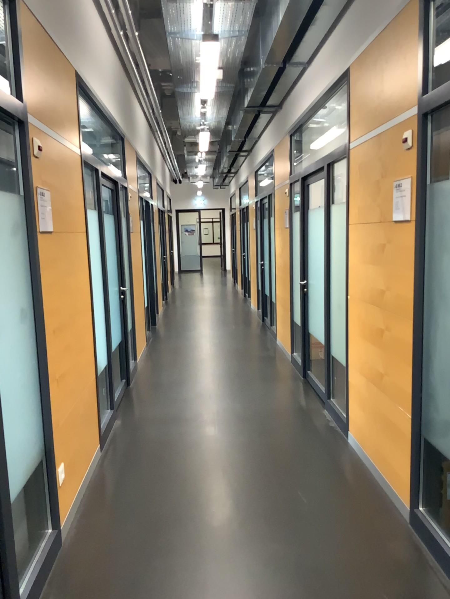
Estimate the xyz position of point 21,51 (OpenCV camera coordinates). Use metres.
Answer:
(-0.92, -1.09, 2.25)

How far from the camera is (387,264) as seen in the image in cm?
285

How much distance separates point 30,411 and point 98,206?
2052 millimetres

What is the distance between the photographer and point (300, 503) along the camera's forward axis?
2.81m

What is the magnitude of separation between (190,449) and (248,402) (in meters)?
1.04

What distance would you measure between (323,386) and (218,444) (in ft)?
4.73

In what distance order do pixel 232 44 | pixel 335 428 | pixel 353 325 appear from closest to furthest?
pixel 353 325
pixel 335 428
pixel 232 44

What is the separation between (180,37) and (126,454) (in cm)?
343

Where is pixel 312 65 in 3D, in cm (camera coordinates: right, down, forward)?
(75, -194, 425)

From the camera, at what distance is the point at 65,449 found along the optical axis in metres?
2.69

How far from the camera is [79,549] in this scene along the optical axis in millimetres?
2459

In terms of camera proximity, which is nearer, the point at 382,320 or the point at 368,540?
the point at 368,540

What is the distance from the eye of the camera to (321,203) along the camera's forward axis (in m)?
4.64

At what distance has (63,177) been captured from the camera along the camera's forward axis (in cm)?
272

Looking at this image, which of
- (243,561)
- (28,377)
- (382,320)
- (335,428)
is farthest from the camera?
(335,428)

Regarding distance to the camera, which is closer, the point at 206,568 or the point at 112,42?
the point at 206,568

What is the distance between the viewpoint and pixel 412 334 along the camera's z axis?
8.09 ft

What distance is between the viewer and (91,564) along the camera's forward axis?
236cm

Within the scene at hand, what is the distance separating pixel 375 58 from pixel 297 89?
2016 millimetres

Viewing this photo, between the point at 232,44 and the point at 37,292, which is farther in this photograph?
the point at 232,44

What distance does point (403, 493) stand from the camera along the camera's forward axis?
2.68 meters

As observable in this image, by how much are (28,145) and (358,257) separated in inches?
79.0

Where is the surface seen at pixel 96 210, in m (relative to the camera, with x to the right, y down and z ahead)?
(-0.97, -0.62, 3.76)
